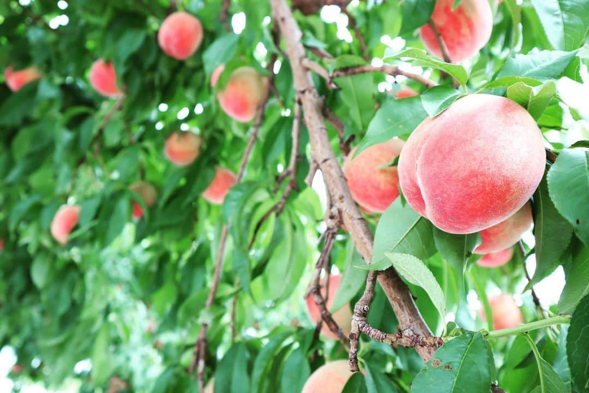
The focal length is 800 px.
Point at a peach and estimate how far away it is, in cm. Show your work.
Pixel: (472, 164)
Edge pixels: (410, 204), (535, 124)
Size in the image = sqrt((535 - 410)^2 + (204 - 124)^2) = 148 px
Real size ≈ 7.9 cm
Distance from the camera = focal length * real size / size in the image = 800 * 7.9 / 148 = 42.7 cm
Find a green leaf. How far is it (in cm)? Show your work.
Pixel: (547, 233)
Edge pixels: (545, 177), (547, 274)
Size in the image = sqrt((547 - 545)^2 + (274 - 177)^2) = 97 px
Real size ≈ 5.5 cm
Distance from the camera = focal length * real size / size in the image = 800 * 5.5 / 97 = 45.4 cm
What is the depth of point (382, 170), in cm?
59.1
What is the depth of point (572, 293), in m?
0.429
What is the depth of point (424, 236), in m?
0.500
